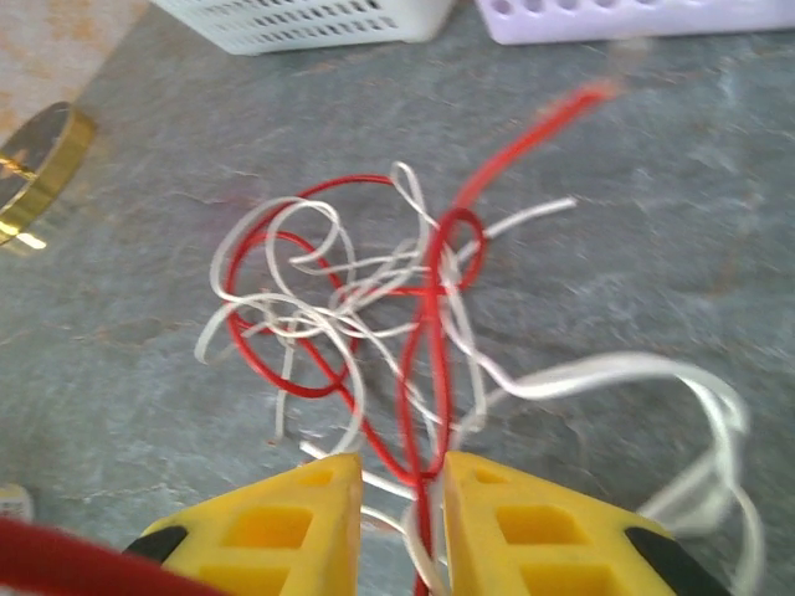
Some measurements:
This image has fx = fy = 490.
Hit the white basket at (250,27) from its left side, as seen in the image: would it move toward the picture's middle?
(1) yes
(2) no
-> (1) yes
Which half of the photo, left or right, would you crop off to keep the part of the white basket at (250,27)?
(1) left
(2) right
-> (2) right
